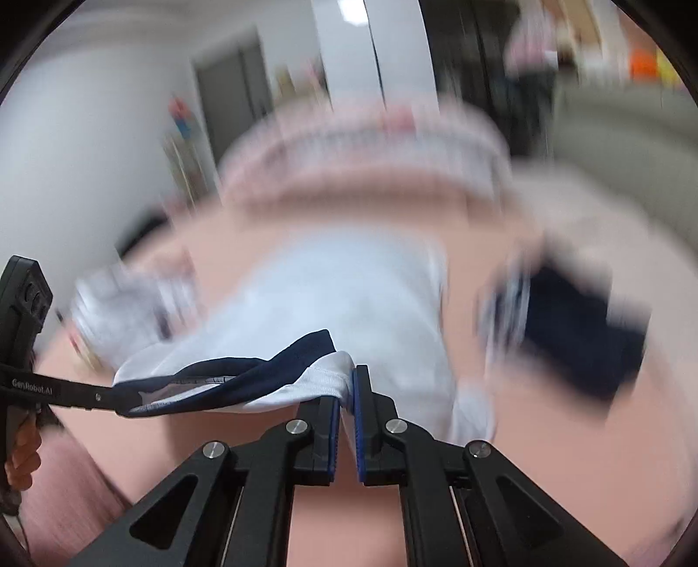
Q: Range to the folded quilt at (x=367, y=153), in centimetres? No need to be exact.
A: 66 centimetres
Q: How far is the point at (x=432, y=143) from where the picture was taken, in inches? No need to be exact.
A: 24 inches
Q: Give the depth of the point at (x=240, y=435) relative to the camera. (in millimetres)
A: 240 millimetres
